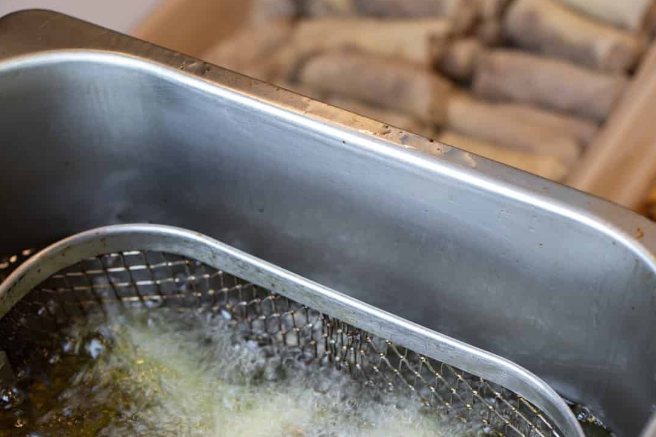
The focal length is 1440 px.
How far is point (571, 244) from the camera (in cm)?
57.2
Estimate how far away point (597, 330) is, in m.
0.58
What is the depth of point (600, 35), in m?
0.87
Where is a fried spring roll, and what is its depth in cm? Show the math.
Location: (377, 37)
Edge pixels: (293, 35), (444, 40)
Span in pixels = sqrt((444 - 293)**2 + (40 - 35)**2) = 151 px
True span ~ 9.3 cm
Depth = focal length * true span / span in pixels = 1440 * 9.3 / 151 = 88.7 cm
